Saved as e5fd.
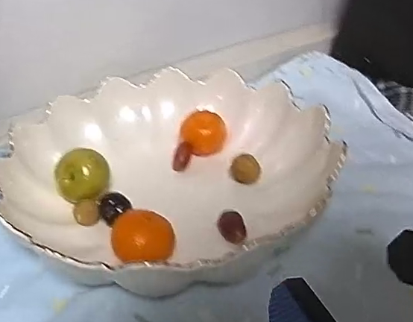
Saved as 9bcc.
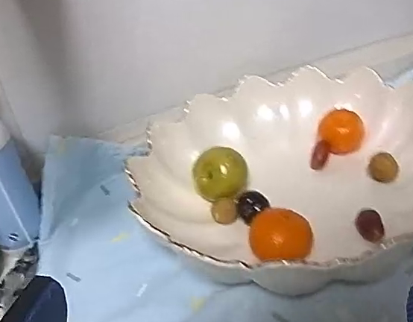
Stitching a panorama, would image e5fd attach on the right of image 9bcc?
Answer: yes
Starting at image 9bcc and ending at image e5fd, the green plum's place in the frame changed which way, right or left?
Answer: left
